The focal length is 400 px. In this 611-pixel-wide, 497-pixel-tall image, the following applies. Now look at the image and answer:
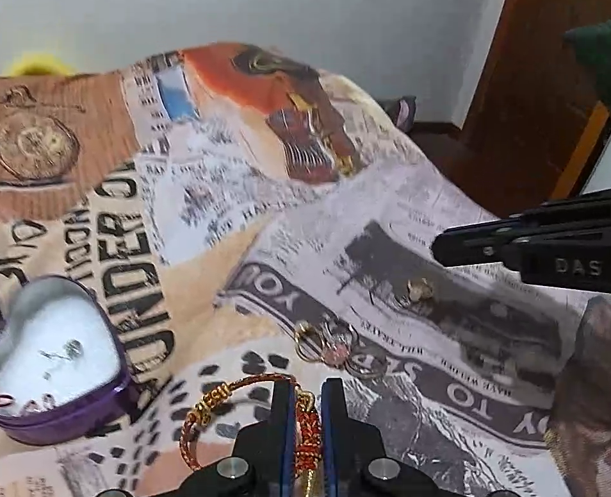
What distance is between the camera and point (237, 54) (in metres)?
0.67

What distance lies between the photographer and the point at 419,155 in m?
0.50

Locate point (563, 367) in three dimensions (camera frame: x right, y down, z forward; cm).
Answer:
(16.4, 7.0, 20.1)

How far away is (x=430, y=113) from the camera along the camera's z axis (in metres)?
2.04

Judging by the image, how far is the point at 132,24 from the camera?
106.7cm

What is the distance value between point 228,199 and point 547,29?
1.91m

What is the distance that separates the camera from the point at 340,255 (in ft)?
0.87

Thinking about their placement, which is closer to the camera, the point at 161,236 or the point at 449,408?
the point at 449,408

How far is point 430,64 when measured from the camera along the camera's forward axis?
5.889 feet

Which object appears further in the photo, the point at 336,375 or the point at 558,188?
the point at 558,188

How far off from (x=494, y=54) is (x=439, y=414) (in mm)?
2132

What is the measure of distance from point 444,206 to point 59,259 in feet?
1.10

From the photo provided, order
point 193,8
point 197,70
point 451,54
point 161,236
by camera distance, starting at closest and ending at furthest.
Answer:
point 161,236, point 197,70, point 193,8, point 451,54

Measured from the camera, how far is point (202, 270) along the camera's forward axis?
26.4 centimetres

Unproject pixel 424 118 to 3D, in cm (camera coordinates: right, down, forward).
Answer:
(65.5, -73.1, 204.2)

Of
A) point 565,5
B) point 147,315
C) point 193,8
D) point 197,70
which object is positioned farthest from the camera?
point 565,5

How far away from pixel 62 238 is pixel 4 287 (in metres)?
0.06

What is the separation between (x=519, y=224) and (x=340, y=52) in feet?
5.17

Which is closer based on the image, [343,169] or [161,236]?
[161,236]

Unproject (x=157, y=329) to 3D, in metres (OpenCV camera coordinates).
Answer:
(-0.095, 0.050, 0.235)

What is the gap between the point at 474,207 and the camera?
1.206ft

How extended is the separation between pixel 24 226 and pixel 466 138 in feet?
7.13

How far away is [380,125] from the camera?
58.0 cm
